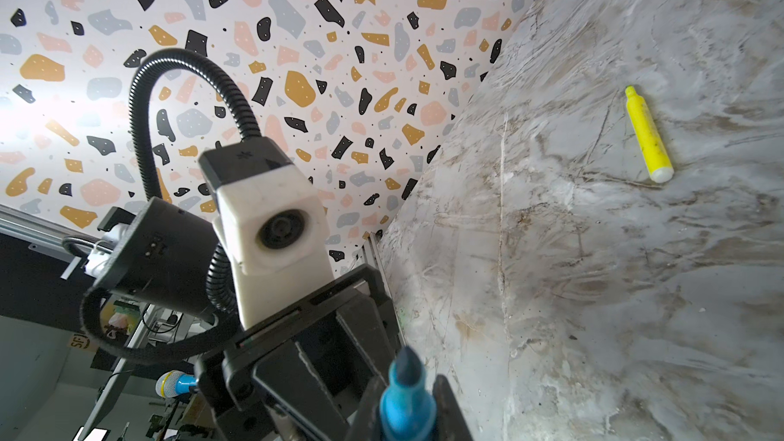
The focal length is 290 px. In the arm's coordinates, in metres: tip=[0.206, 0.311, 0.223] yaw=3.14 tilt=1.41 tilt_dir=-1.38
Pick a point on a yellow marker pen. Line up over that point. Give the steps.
Yellow marker pen: at (651, 146)
Going straight down, the gripper lands at: (404, 391)
Gap right in the picture ≈ 0.126 m
Gap up in the picture ≈ 0.196 m
Picture right, in the arm's axes = (cos(yaw), sin(yaw)) = (cos(3.14), sin(3.14)) = (-1.000, 0.002)
Picture up, in the arm's axes = (-sin(yaw), cos(yaw)) = (-0.002, -1.000)
Move = gap right × picture right + gap up × picture up = 0.126 × (-1.000, 0.002) + 0.196 × (-0.002, -1.000) = (-0.126, -0.196) m
Goal = tip + move = (0.206, 0.311) + (-0.126, -0.196) = (0.080, 0.115) m
Distance to move = √((-0.126)² + (-0.196)²) = 0.233 m
Lined up before moving (within 0.02 m)? 0.233 ≥ 0.02, so no
